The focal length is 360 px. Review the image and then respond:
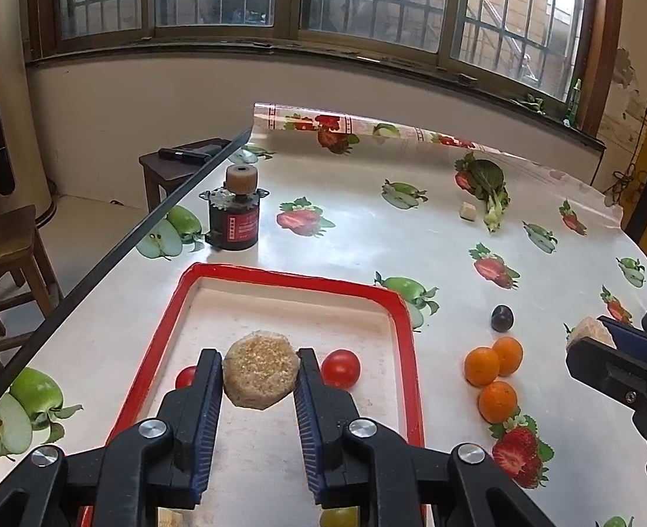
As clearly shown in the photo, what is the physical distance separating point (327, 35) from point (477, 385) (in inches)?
54.42

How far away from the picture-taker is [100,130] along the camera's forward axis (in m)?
1.448

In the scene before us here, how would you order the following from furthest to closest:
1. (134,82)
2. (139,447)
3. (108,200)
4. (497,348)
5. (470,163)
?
(108,200)
(134,82)
(470,163)
(497,348)
(139,447)

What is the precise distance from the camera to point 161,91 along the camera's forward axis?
4.328 feet

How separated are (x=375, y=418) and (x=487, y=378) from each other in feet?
0.362

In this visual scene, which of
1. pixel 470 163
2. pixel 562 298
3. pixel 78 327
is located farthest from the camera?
pixel 470 163

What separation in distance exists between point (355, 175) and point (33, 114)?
6.337ft

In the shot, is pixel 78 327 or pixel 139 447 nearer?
pixel 139 447

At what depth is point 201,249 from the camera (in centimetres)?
38.7

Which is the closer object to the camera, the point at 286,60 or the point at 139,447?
the point at 139,447

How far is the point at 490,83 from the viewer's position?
47.43 inches

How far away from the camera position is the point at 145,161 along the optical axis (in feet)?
3.778

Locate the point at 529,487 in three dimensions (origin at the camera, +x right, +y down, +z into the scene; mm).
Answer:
(185, 182, 226)

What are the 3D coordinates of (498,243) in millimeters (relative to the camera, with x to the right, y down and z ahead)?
(270, -30, 508)

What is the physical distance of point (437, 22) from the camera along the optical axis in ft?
3.949

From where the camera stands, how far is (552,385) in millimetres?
314

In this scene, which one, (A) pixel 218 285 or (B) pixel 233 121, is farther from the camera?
(B) pixel 233 121

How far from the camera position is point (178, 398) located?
0.286ft

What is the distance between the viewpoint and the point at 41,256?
914mm

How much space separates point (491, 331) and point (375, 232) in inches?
7.68

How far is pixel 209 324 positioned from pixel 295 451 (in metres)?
0.138

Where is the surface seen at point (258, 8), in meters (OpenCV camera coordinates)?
(-0.224, -1.087, 1.250)

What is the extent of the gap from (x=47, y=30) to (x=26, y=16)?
15.4cm
